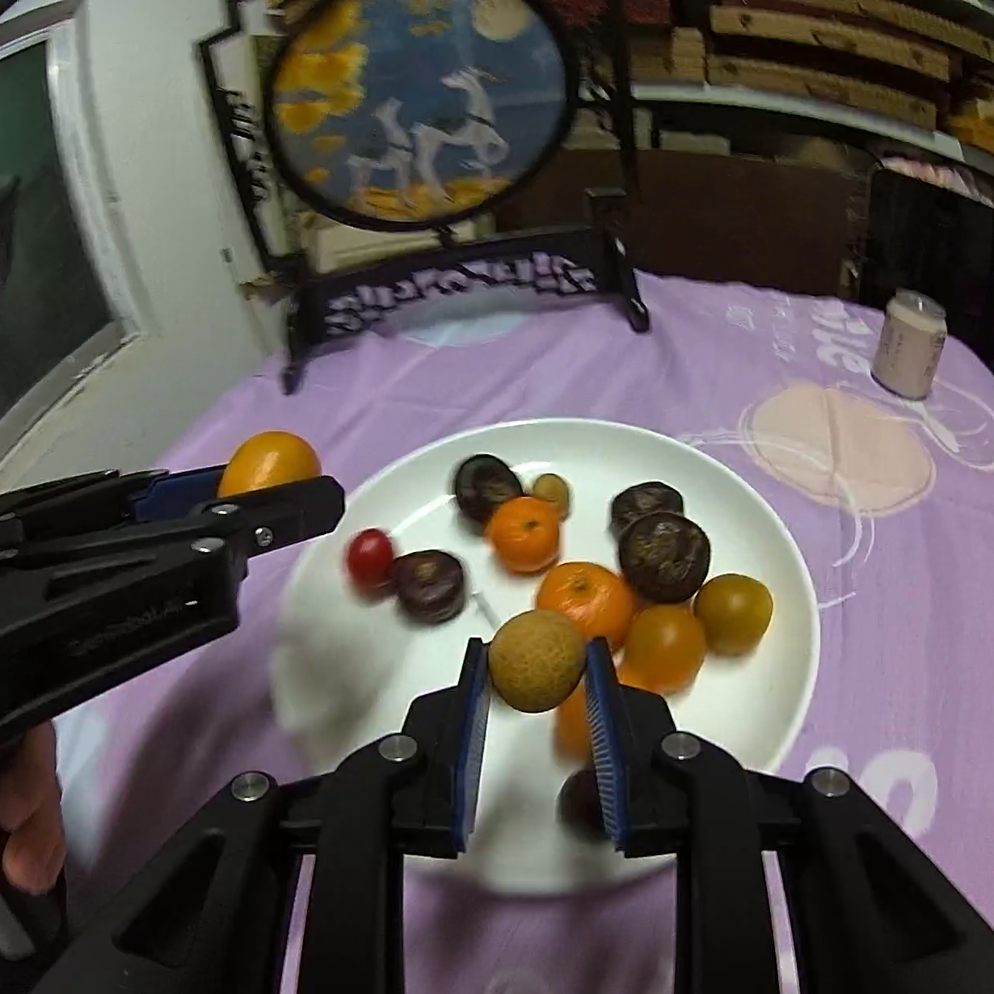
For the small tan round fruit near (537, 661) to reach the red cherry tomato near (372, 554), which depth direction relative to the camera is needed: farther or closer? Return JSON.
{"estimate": "farther"}
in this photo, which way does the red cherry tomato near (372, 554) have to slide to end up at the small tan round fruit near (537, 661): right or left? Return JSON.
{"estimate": "right"}
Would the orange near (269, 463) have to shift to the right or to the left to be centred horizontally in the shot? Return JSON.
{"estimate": "right"}
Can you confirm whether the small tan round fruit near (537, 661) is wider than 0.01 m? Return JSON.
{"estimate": true}
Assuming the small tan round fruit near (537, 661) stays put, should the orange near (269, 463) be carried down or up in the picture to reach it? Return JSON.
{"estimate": "down"}
